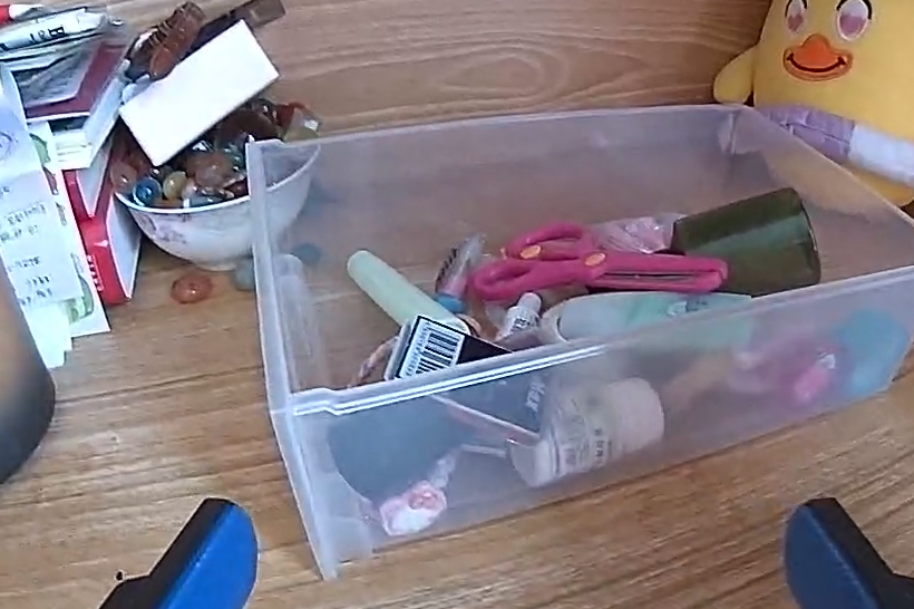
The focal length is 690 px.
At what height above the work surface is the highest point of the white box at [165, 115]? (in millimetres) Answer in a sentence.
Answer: The top of the white box at [165, 115] is 115 millimetres above the work surface.
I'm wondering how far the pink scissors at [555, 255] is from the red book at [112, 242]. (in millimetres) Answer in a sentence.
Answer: The vector from the red book at [112, 242] to the pink scissors at [555, 255] has a length of 203 millimetres.
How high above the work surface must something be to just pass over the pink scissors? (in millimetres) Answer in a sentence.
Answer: The top of the pink scissors is 63 millimetres above the work surface.
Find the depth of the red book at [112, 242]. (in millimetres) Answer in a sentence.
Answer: In camera coordinates, the red book at [112, 242] has a depth of 269 millimetres.
